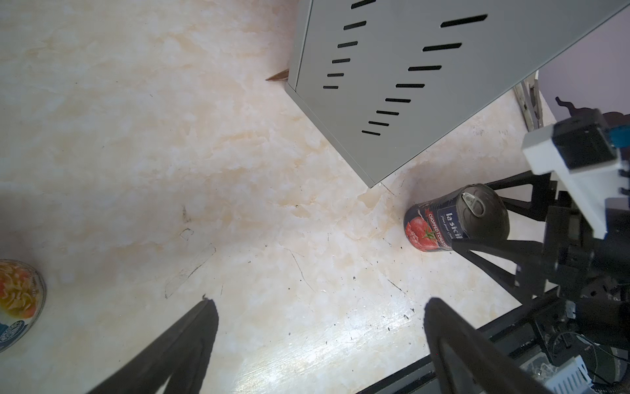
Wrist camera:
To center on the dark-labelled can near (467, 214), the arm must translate right.
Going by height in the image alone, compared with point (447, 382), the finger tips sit higher.
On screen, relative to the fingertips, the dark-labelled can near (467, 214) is higher.
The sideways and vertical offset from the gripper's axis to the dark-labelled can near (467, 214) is 17.6 centimetres right and 5.4 centimetres down.
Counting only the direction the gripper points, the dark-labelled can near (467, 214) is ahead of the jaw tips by 15.4 centimetres.
